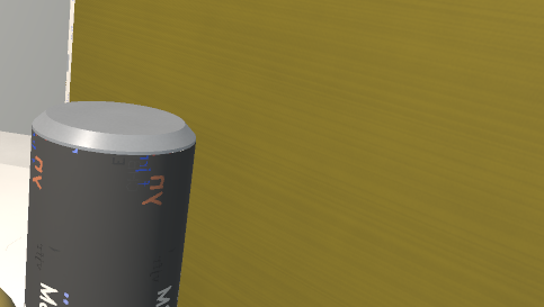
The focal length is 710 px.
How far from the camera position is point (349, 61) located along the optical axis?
0.871 feet

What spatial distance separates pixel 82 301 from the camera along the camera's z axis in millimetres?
216

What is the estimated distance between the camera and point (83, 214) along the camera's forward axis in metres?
0.208

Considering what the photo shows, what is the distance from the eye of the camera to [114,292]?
217 millimetres

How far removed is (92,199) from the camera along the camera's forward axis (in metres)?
0.207

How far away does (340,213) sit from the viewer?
0.274 meters

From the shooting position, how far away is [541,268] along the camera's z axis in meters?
0.221

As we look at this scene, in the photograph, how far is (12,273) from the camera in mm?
395

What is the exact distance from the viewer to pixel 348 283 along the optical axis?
27.4 cm
